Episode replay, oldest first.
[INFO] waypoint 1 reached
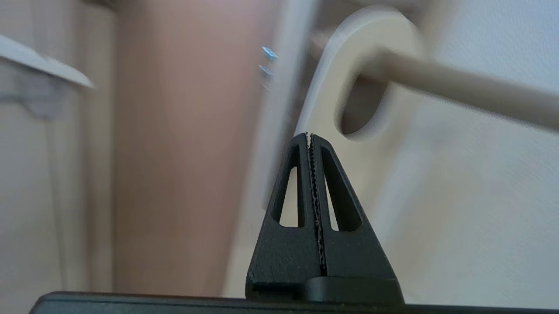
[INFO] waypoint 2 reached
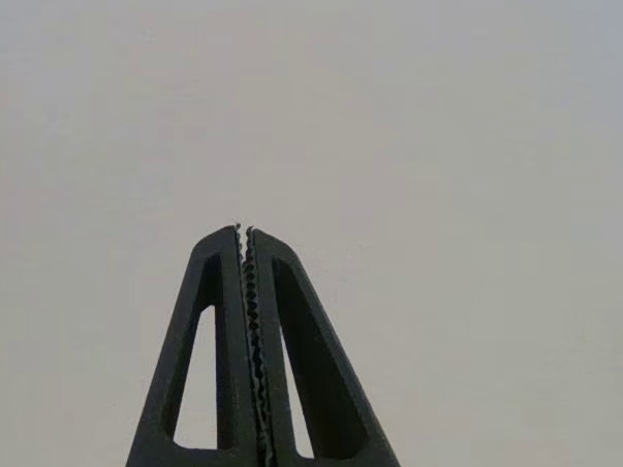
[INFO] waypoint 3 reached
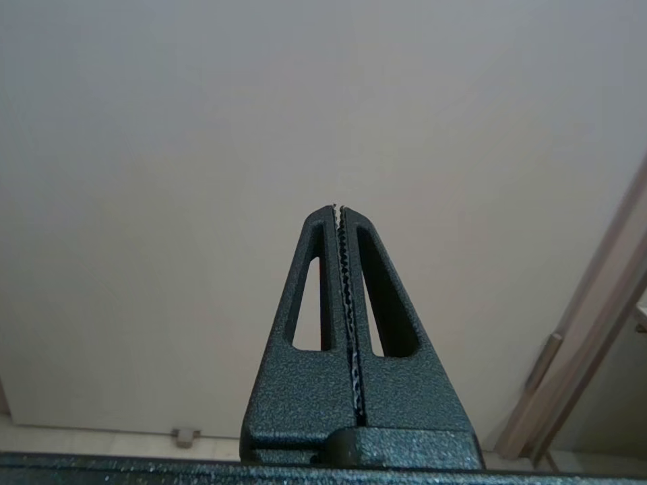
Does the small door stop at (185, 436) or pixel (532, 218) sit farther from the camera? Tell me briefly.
The small door stop at (185, 436).
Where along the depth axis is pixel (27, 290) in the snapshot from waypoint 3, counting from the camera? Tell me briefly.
Roughly 63 centimeters from the viewpoint.
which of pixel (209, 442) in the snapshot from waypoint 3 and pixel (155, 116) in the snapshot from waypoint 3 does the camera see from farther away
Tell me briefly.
Pixel (209, 442) in the snapshot from waypoint 3 is further.
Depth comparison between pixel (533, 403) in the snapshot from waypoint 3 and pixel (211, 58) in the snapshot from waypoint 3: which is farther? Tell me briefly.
It would be pixel (533, 403) in the snapshot from waypoint 3.
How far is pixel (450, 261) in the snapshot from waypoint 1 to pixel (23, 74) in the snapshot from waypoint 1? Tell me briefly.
~44 centimeters
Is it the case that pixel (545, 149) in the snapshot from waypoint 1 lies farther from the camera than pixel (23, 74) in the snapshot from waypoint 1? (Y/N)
N.
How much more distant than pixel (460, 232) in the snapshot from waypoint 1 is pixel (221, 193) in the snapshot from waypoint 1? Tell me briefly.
Close to 16 centimeters.
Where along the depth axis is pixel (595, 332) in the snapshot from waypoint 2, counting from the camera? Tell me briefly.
Approximately 33 centimeters.
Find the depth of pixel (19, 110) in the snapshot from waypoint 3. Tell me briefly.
The depth is 50 centimeters.
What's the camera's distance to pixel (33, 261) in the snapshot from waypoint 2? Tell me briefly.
The depth is 28 centimeters.
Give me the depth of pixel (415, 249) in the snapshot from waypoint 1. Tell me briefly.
Pixel (415, 249) in the snapshot from waypoint 1 sits about 20 centimeters away.
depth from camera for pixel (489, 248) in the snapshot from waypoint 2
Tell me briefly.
Looks like 31 centimeters.
